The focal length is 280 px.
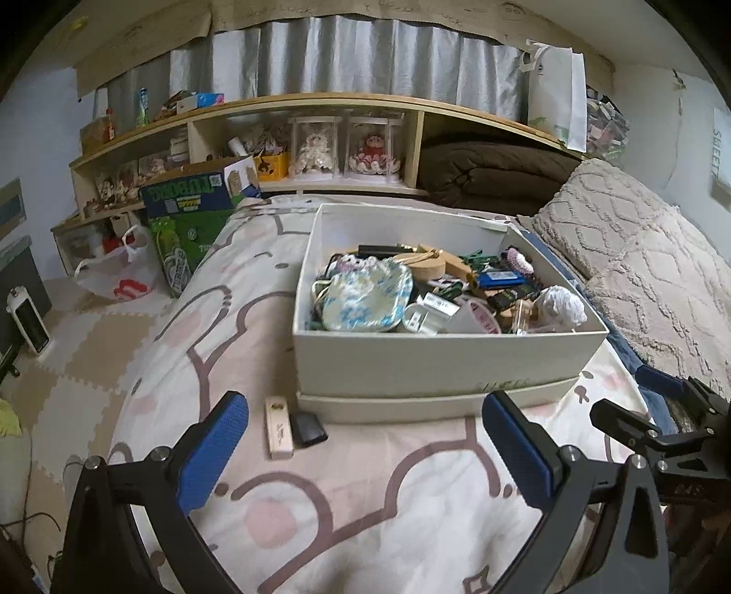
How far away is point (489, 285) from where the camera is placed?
281 mm

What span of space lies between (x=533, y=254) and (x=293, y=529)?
1.406 ft

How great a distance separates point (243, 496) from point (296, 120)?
89.1 centimetres

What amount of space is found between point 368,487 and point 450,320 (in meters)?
0.161

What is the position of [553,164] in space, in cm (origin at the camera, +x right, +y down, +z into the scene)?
(58.4, -45.7, 62.5)

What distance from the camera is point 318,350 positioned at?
0.186 metres

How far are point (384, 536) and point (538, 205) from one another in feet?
3.049

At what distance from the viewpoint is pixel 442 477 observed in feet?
0.680

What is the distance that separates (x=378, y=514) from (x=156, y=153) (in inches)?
47.48

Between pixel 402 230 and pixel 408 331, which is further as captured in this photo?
pixel 402 230

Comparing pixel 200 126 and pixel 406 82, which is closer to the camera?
pixel 200 126

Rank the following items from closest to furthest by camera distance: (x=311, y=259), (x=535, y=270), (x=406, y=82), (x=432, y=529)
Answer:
(x=432, y=529) → (x=311, y=259) → (x=535, y=270) → (x=406, y=82)

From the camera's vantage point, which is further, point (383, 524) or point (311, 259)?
point (311, 259)

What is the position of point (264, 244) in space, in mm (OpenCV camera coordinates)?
(-183, -127, 485)

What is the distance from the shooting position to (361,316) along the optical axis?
9.09 inches

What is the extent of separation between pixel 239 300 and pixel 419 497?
1.061 feet

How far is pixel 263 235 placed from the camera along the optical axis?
0.511 m

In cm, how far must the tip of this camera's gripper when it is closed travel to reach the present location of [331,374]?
7.7

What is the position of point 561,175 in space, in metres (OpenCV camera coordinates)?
(0.617, -0.428, 0.633)

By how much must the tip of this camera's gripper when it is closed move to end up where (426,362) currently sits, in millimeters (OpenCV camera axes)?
(47, 1, 70)

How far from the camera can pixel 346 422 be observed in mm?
245

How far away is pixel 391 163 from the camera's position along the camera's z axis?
78.8 cm

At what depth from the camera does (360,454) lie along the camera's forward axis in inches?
8.83

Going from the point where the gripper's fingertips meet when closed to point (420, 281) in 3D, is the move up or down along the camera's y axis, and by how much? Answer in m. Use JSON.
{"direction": "up", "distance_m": 0.072}

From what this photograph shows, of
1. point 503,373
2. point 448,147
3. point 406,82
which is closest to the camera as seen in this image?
point 503,373

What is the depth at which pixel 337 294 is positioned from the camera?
0.885ft

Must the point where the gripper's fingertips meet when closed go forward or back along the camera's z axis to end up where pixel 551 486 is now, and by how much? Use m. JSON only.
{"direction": "back", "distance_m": 0.078}
